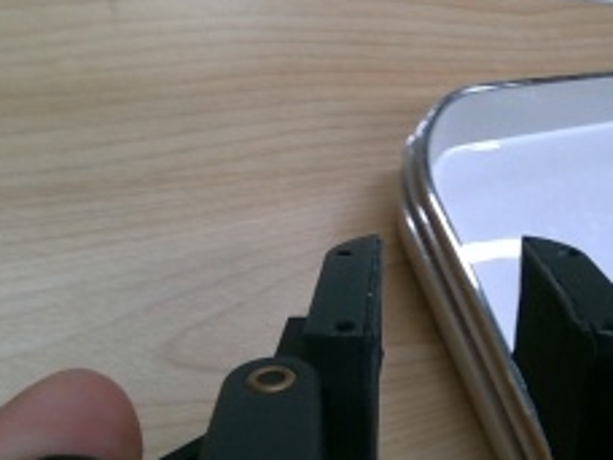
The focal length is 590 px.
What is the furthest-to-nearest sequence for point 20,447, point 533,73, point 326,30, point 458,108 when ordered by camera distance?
point 533,73 > point 326,30 > point 458,108 > point 20,447

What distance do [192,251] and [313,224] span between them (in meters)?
0.032

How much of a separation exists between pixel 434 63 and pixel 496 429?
126 millimetres

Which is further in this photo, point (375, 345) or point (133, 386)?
point (133, 386)

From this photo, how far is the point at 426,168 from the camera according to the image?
13.9 centimetres

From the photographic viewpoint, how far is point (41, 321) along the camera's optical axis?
0.423 ft

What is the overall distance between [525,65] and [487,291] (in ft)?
0.335

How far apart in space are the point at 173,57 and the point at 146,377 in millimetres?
88

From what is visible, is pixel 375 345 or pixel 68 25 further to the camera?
pixel 68 25

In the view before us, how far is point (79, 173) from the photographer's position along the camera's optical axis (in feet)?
0.478

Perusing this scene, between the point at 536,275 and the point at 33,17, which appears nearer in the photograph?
the point at 536,275

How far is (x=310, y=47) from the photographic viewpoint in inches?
7.28

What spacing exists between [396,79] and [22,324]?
126mm

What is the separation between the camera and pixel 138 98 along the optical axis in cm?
16.0

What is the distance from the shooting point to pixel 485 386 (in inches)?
5.01

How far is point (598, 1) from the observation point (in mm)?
249

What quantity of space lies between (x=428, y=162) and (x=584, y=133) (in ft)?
0.295

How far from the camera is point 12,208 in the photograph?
0.138 metres

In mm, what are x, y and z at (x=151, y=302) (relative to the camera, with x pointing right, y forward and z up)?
(-33, 136, -16)

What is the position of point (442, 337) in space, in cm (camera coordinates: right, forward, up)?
(3.6, 15.2, -2.9)

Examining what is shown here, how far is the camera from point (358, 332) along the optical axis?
0.075 m

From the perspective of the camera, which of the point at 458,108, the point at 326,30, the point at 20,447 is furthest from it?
the point at 326,30

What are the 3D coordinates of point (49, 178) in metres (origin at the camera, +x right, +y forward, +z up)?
(-0.057, 0.143, 0.011)
